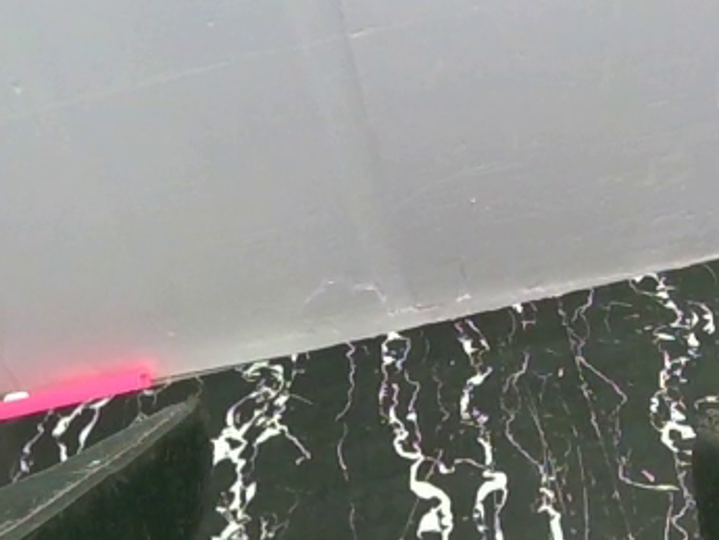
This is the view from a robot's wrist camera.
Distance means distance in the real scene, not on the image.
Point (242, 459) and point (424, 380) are 146 millimeters apart.
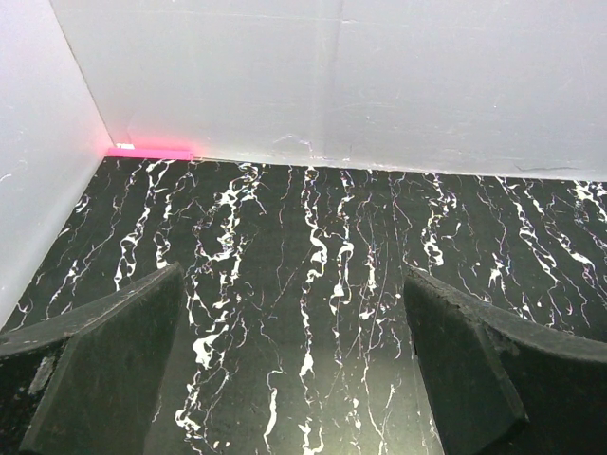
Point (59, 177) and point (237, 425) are 454 millimeters apart.
